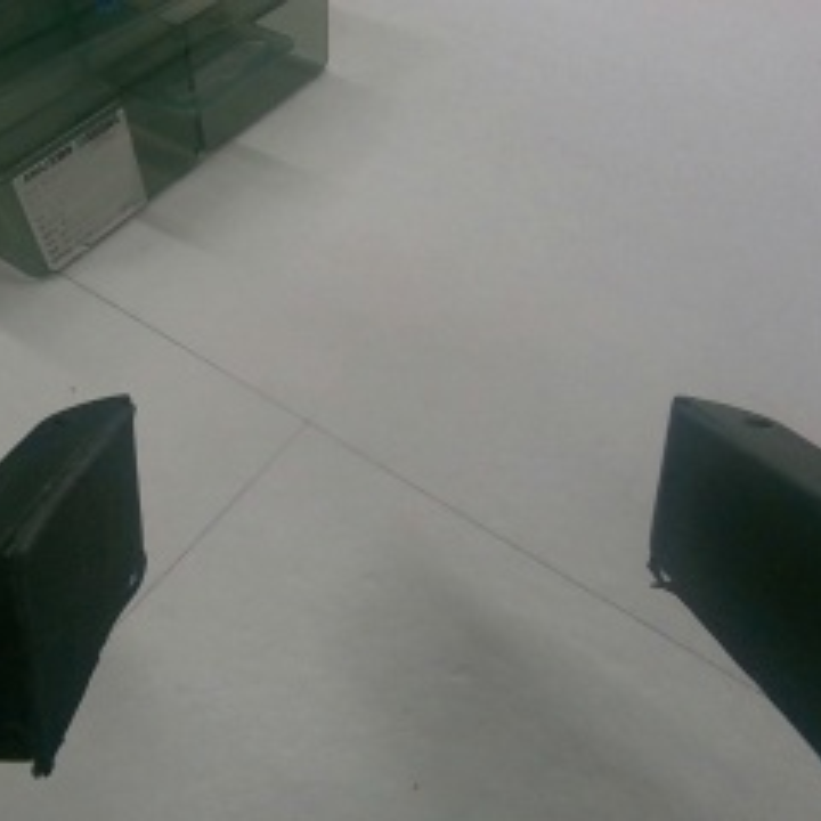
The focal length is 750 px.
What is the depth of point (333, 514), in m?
0.151
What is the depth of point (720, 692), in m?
0.128
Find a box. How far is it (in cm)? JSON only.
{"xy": [11, 114], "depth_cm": 16.1}
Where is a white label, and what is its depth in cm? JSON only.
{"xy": [80, 189], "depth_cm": 18.5}
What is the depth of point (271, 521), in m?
0.150
